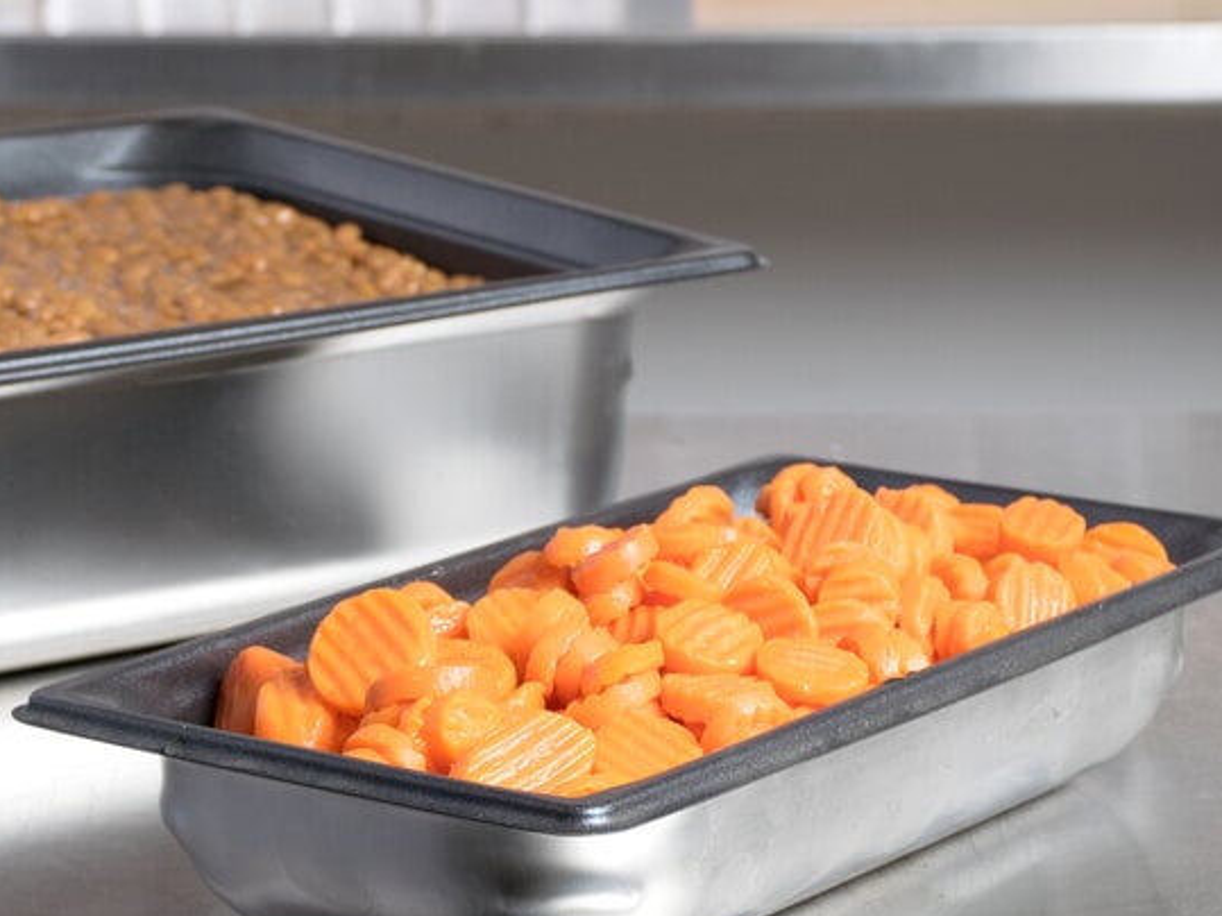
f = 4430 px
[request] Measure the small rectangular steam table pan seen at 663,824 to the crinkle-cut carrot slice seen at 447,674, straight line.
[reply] 9.3 cm
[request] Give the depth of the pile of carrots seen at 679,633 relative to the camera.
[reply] 115.4 cm
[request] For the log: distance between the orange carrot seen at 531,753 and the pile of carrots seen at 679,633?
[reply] 7.7 cm
